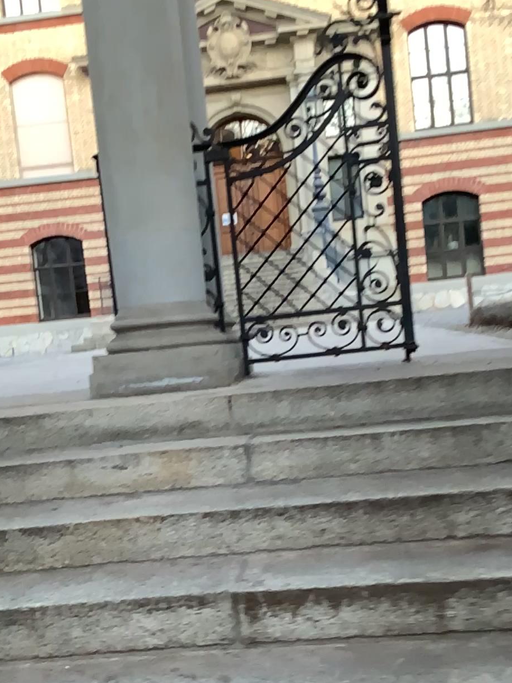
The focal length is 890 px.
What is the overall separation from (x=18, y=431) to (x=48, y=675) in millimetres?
1288

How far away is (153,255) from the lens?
365 centimetres

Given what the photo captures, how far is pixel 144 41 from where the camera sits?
3.62 metres

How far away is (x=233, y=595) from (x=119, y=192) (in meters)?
1.95

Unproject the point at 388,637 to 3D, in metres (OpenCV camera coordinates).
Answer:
(0.31, 0.68, 2.03)

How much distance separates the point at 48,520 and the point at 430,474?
1.12 meters

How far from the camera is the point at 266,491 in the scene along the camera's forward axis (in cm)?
259

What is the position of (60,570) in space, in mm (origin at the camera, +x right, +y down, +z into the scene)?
(-527, 619, 2372)

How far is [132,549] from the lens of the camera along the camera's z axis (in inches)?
94.9

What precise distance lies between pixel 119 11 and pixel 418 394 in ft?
6.43

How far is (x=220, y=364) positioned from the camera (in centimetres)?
362

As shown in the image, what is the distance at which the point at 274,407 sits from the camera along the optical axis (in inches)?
123

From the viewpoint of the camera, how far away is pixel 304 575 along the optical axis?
86.2 inches

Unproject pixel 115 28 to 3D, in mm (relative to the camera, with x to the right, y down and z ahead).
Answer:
(-567, -1257, 3660)

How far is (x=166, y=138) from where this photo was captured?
366cm

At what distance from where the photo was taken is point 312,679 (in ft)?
6.02
